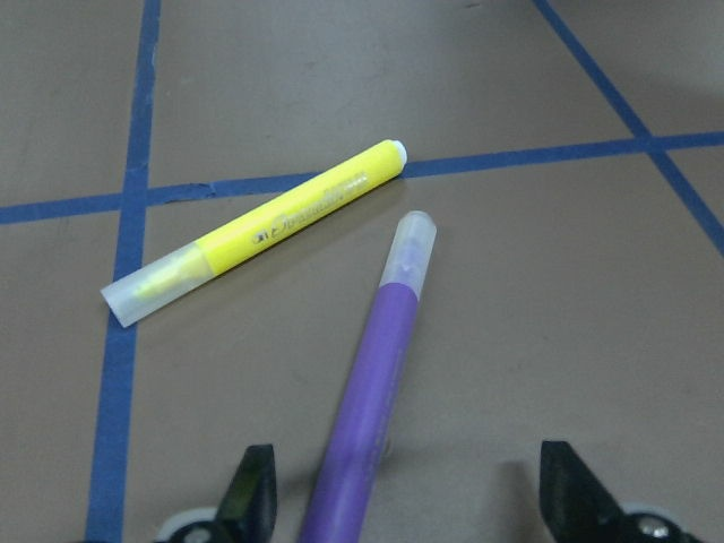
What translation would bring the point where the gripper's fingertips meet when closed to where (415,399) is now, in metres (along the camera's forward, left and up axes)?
(0.009, -0.004, 0.017)

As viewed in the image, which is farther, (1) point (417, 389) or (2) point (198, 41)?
(2) point (198, 41)

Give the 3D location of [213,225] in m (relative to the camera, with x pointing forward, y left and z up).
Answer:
(0.211, 0.062, 0.018)

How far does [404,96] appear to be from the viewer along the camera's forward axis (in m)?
0.266

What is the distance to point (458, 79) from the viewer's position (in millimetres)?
276

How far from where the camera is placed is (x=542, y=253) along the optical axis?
0.207 meters

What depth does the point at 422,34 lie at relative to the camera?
301 mm

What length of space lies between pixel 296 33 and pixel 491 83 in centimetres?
11.4

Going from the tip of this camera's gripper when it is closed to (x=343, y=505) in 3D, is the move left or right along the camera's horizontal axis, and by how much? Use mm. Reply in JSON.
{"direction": "left", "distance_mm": 18}

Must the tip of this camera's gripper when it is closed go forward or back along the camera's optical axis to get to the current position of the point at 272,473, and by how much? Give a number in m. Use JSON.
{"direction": "back", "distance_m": 0.018}

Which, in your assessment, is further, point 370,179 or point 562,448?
point 370,179

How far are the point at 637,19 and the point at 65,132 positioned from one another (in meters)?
0.328

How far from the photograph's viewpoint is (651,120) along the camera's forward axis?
0.854ft

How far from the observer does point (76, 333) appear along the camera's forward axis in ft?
0.589

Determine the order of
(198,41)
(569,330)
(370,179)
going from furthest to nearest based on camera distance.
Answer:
1. (198,41)
2. (370,179)
3. (569,330)

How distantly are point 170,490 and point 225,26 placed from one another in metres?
0.253

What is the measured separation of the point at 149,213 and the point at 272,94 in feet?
0.301

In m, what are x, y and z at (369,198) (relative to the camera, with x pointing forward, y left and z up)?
(0.222, -0.001, 0.031)

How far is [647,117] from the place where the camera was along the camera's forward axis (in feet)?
0.860

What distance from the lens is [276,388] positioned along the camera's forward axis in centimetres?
17.0

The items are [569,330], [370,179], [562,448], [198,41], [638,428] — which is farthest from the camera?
[198,41]

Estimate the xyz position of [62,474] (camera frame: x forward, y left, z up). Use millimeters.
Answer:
(152, 89, -59)

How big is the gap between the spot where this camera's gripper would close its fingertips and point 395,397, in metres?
0.019

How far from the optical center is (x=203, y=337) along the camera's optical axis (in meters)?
0.180

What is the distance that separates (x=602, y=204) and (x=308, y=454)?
160 mm

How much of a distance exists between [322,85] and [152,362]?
0.540 ft
